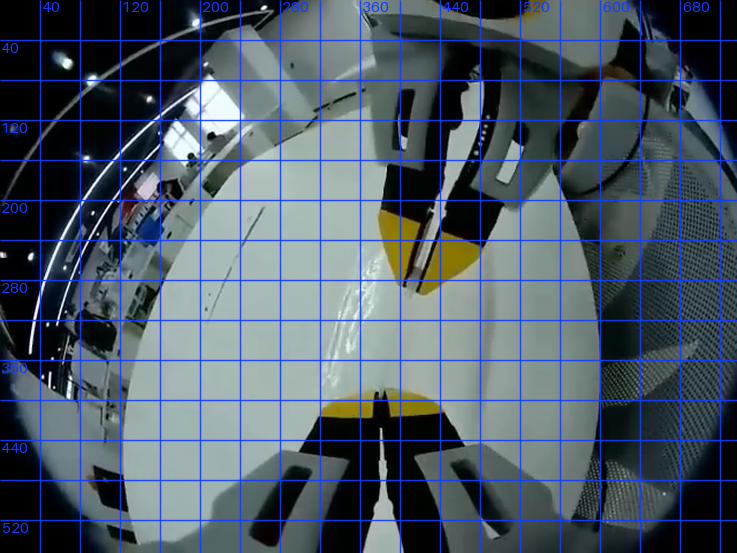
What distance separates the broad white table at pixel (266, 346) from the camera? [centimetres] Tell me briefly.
Close to 29.3 centimetres.

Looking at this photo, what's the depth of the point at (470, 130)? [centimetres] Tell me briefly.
About 36.2 centimetres from the camera.

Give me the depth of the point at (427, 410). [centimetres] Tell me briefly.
8.5 centimetres.

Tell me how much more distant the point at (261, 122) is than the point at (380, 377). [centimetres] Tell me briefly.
Around 260.6 centimetres, I think.

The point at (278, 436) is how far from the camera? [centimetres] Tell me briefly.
It's about 21.7 centimetres away.

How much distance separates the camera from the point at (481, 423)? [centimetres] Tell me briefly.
15.5 centimetres or so.

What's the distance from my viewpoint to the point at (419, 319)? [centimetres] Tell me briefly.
Around 22.8 centimetres.

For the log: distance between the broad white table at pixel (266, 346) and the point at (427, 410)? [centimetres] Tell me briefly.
Somewhere around 26.9 centimetres.

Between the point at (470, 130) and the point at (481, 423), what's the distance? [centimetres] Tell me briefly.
Looks like 44.5 centimetres.

